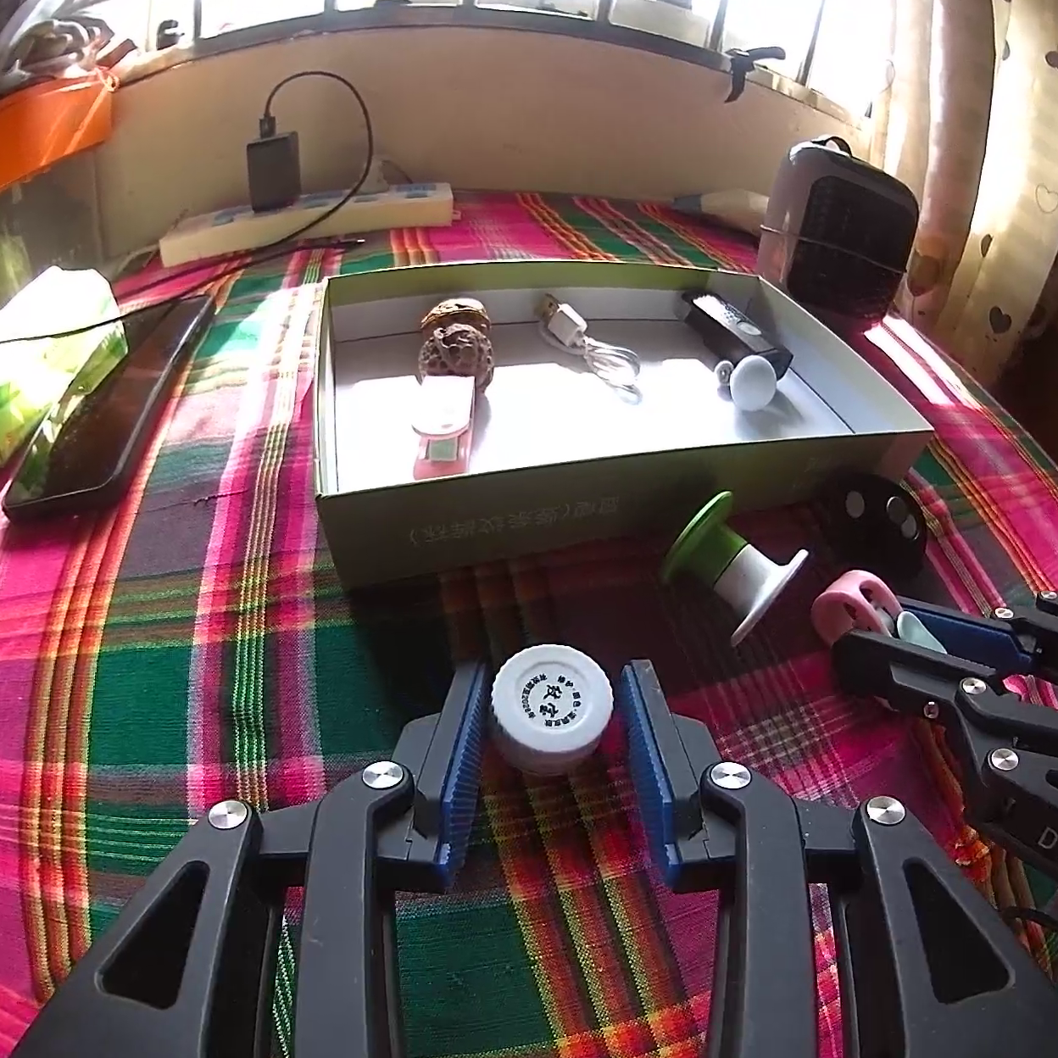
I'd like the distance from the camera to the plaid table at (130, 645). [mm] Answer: Around 117 millimetres
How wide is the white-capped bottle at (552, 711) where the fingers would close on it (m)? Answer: Around 0.026 metres
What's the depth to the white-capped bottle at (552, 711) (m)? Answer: Around 0.109 metres
